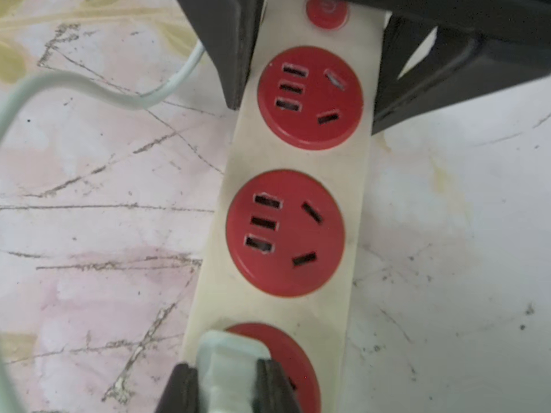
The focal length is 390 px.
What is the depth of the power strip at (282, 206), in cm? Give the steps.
Real span ≈ 4.7 cm
Edges: (219, 193), (360, 223)
Span in the image = √((360 - 219)² + (223 - 193)²) = 144 px
Depth = focal length × real span / span in the image = 390 × 4.7 / 144 = 12.7 cm
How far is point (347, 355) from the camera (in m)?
0.14
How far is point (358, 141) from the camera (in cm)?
13.5
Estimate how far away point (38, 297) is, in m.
0.14
